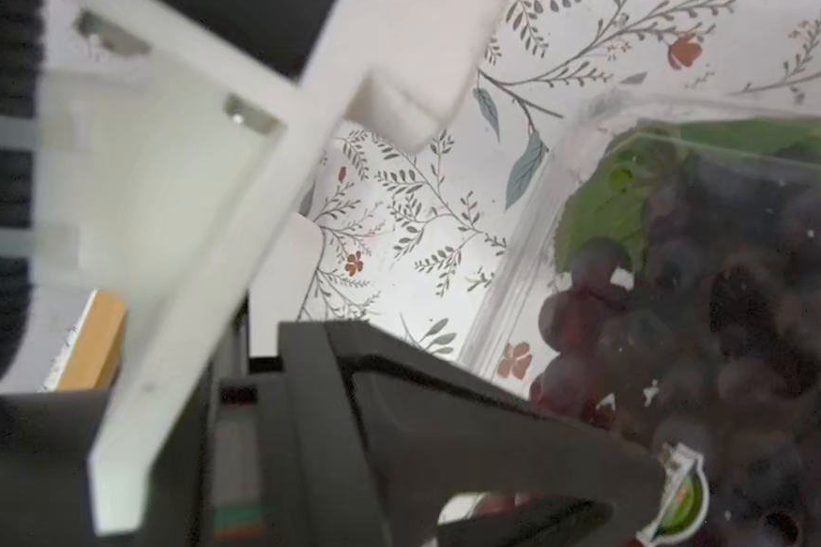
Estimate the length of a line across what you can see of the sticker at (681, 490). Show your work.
Real size ≈ 2.2 cm
Opposite edges: (667, 544), (692, 449)
Size in the image = sqrt((692 - 667)^2 + (544 - 449)^2) = 98 px
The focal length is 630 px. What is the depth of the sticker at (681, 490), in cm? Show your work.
Depth = focal length * real size / size in the image = 630 * 2.2 / 98 = 14.1 cm
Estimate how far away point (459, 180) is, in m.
0.339
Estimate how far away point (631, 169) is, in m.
0.187
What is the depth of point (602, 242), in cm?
19.0
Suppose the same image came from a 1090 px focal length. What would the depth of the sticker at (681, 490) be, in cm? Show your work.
Depth = focal length * real size / size in the image = 1090 * 2.2 / 98 = 24.5 cm
